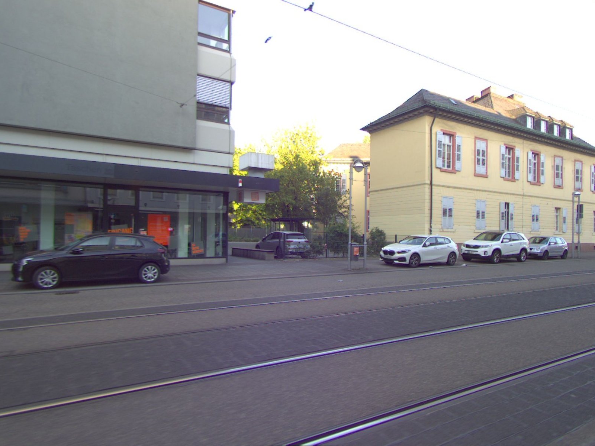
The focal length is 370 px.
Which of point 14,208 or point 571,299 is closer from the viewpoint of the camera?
point 571,299

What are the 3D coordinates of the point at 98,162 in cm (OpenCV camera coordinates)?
(-674, -196, 1254)

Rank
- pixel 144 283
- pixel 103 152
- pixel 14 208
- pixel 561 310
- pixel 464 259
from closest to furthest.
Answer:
pixel 561 310
pixel 144 283
pixel 103 152
pixel 14 208
pixel 464 259

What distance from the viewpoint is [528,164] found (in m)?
29.0

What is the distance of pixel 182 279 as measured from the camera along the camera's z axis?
11338 millimetres

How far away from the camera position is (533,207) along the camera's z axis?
29198 millimetres

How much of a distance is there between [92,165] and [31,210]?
579cm

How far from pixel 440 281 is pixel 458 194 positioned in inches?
639

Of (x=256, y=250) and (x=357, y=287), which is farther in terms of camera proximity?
(x=256, y=250)

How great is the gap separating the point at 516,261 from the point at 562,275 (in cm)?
820

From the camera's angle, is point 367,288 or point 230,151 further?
point 230,151

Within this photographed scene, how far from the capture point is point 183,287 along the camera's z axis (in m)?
9.96

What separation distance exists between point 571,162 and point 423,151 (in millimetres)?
18964

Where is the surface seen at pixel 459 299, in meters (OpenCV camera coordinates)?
(3.37, 1.52, 7.55)

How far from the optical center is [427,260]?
18.9 meters

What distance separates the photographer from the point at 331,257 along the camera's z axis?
1888 centimetres

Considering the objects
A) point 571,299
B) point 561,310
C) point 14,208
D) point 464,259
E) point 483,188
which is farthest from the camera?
point 483,188

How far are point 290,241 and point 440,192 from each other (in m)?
10.8

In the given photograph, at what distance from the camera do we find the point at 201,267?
46.8ft

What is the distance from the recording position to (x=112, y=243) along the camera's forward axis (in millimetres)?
10836

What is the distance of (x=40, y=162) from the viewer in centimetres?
1177

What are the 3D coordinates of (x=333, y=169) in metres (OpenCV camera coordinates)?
(3.98, -5.72, 40.99)

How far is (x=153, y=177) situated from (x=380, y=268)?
31.6 feet
